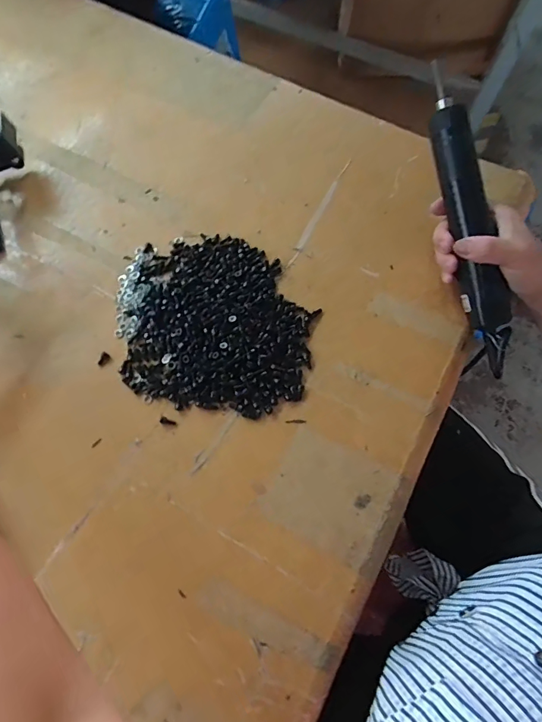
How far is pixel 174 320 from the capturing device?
412 millimetres

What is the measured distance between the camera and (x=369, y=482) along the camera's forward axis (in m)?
0.378

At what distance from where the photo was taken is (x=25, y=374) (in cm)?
40.0

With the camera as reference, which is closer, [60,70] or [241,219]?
[241,219]

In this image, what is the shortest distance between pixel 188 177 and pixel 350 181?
0.576 feet

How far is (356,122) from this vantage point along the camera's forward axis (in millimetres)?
494

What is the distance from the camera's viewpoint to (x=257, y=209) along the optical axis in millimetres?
462

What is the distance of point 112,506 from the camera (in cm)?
36.9

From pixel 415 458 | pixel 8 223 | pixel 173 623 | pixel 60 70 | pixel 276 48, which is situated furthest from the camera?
pixel 276 48

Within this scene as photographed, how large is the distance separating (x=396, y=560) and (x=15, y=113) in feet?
2.333

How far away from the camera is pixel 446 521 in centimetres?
68.3

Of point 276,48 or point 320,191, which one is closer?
point 320,191

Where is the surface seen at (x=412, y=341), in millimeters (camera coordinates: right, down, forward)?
(138, -19, 424)

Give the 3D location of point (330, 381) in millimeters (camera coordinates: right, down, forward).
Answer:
(55, 19, 405)

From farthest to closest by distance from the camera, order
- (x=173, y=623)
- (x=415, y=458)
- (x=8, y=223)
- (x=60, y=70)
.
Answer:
(x=60, y=70)
(x=8, y=223)
(x=415, y=458)
(x=173, y=623)

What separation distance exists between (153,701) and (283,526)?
0.155 meters

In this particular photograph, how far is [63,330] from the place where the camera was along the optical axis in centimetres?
41.8

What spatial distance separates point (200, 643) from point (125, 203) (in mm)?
417

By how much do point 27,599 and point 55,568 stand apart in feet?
0.305

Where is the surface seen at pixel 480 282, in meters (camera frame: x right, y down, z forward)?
(0.186, -0.070, 0.389)

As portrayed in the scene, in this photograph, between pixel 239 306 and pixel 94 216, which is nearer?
pixel 239 306

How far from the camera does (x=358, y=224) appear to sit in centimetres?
46.1

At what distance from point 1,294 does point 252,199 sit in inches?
10.62
